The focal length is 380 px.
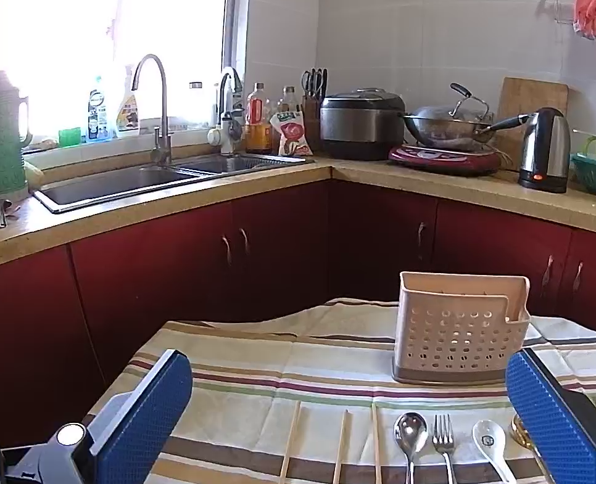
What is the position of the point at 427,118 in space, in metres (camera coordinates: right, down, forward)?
(0.385, -0.381, 1.066)

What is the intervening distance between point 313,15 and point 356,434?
1876 mm

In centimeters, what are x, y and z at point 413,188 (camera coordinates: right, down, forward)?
(30.1, -14.1, 96.0)

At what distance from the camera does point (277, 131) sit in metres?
1.337

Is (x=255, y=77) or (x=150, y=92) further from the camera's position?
(x=255, y=77)

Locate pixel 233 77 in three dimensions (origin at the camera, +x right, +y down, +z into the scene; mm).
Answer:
(-237, -568, 1224)

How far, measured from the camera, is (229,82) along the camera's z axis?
133.1 centimetres

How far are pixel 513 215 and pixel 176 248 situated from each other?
0.772 meters

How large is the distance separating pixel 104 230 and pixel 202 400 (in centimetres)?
38.0

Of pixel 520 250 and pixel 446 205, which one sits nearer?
pixel 520 250

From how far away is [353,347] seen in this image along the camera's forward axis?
571 mm

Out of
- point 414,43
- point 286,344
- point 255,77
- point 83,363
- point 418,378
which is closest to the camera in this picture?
point 418,378

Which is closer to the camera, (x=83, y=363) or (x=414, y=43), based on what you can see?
(x=83, y=363)

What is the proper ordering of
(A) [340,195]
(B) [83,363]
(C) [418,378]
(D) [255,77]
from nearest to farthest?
(C) [418,378] → (B) [83,363] → (A) [340,195] → (D) [255,77]

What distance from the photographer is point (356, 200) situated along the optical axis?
1111 mm

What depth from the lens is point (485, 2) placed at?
113.0 cm

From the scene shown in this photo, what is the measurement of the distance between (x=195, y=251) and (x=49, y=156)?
0.658m

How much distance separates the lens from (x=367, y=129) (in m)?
1.192

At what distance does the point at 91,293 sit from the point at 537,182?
1.085 meters

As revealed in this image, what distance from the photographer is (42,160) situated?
38.79 inches

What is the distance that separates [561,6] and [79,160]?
5.768 ft

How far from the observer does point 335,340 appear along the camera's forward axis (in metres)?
0.593

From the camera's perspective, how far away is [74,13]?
997 mm
